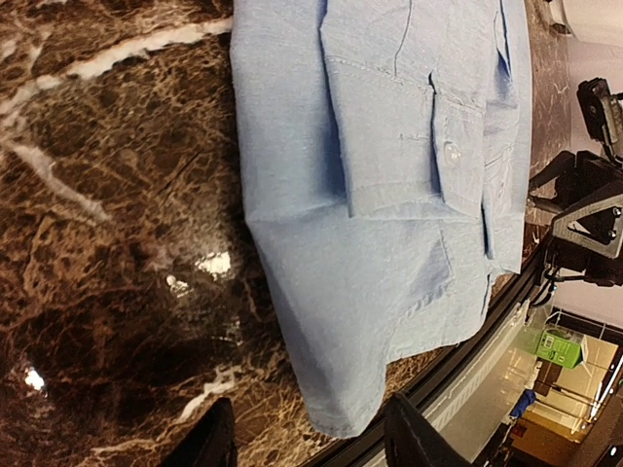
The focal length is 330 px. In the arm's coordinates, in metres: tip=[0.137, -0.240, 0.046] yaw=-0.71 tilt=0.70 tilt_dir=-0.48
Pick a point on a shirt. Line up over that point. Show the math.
Shirt: at (384, 111)
Where the gripper would land: (250, 360)
Gap right in the image ~ 0.056 m
Gap up in the image ~ 0.089 m
Image right, in the arm's axes = (cos(yaw), sin(yaw)) = (cos(-0.71), sin(-0.71)) = (0.758, -0.652)
Image up, in the arm's axes = (-sin(yaw), cos(yaw)) = (0.652, 0.758)
Move = gap right * image right + gap up * image up = 0.056 * (0.758, -0.652) + 0.089 * (0.652, 0.758) = (0.100, 0.031) m
Target = tip + move = (0.137, -0.240) + (0.100, 0.031) = (0.237, -0.209) m
Distance to move = sqrt(0.100**2 + 0.031**2) = 0.105 m
Lined up to begin with (within 0.02 m)? 0.105 >= 0.02, so no
